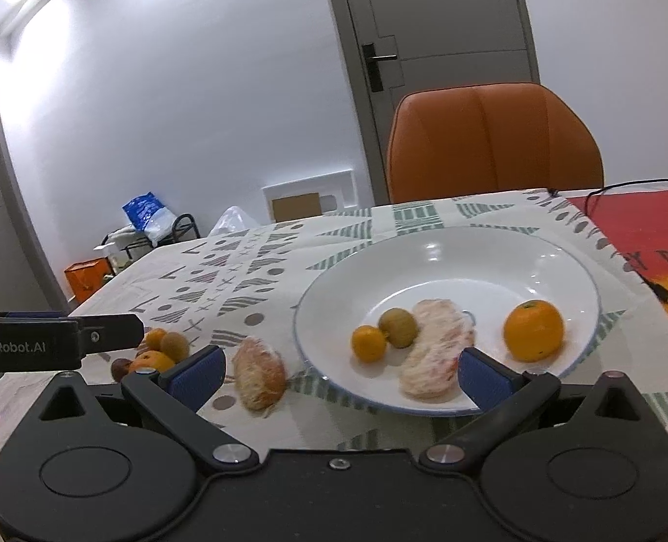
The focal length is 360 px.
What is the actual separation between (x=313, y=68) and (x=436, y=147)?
109.0cm

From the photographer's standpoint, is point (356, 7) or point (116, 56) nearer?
point (356, 7)

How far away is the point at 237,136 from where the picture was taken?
5.502ft

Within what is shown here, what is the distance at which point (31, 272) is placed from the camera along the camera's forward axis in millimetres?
2026

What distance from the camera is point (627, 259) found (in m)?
0.27

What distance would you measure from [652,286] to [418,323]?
0.21 metres

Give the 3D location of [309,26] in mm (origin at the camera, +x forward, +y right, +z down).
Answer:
(1375, -115, -1105)

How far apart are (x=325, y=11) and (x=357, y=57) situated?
0.27 m

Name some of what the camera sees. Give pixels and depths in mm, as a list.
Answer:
- white plate [568,257]: 225 mm
- small green fruit [397,327]: 232 mm
- small orange [368,344]: 227 mm

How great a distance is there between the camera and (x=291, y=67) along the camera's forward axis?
1482 mm

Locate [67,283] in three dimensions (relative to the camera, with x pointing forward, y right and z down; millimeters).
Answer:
(2258, -2052, 113)

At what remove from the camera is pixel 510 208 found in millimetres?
408

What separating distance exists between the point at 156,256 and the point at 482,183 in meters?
0.64

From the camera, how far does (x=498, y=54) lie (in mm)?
1291

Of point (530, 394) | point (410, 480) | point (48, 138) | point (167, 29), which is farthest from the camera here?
point (48, 138)

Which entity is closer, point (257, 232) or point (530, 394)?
point (530, 394)

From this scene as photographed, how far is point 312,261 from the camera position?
0.40m

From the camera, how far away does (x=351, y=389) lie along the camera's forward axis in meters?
0.18
